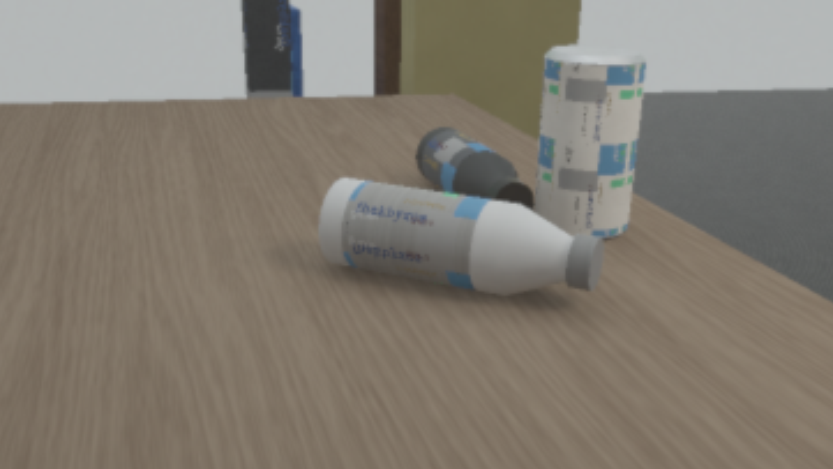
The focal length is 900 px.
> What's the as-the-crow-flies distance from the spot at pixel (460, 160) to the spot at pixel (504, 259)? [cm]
18 centimetres
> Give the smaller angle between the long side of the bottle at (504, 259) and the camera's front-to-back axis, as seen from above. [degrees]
65 degrees
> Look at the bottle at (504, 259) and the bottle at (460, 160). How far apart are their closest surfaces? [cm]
6 centimetres
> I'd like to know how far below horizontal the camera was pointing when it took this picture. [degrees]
18 degrees
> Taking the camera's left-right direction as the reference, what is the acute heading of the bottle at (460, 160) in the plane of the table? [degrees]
72 degrees
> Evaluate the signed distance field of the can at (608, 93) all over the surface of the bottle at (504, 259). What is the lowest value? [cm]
8 centimetres
